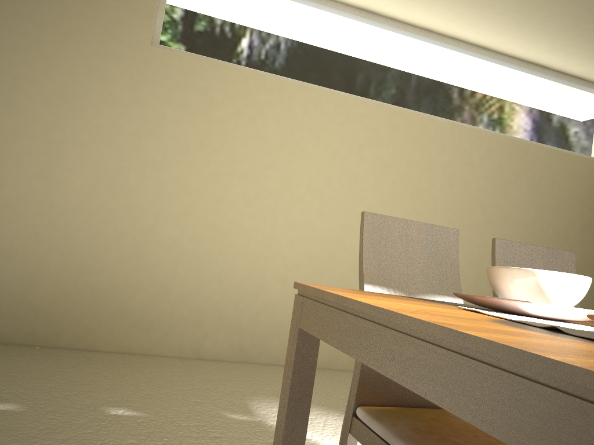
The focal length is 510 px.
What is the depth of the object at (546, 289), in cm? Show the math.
Endpoints: (488, 279), (588, 291)
Actual size: about 24.4 cm
Size in the image = sqrt((588 - 488)^2 + (291 - 279)^2) = 101 px
Depth = focal length * actual size / size in the image = 510 * 24.4 / 101 = 123.2 cm
